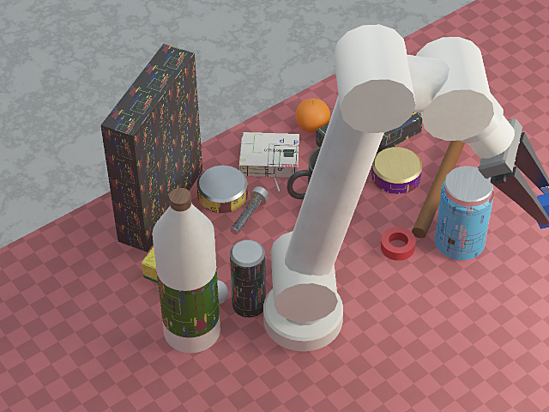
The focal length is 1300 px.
Operator: distance from camera to the jar at (463, 214)? Answer in m.
Robot: 2.02
Operator: distance from camera to the box at (269, 154)? Answer in m.
Robot: 2.23
Operator: distance from camera to the bolt at (256, 200)? Answer in m.
Robot: 2.17
Operator: distance from camera to the point at (396, 187)? Answer in m.
Robot: 2.19
Operator: distance from camera to the point at (430, 207)? Answer in m.
Robot: 2.15
Operator: distance from camera to the point at (328, 408)? Answer in m.
Robot: 1.92
Operator: Checking: how far is the point at (242, 312) from my camera right now? Answer in m.
Robot: 2.02
Operator: How far does the point at (505, 339) lie from the point of view of this shot? Answer in m.
Robot: 2.00
